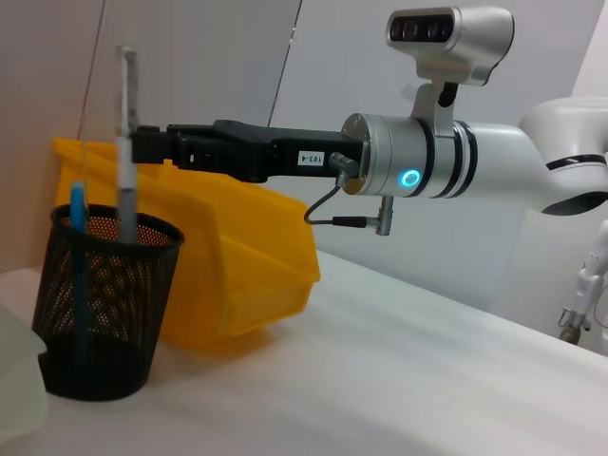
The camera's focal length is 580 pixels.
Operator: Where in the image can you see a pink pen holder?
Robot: This image doesn't seem to have a pink pen holder in it.
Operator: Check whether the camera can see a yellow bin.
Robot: yes
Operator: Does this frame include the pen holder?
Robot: yes
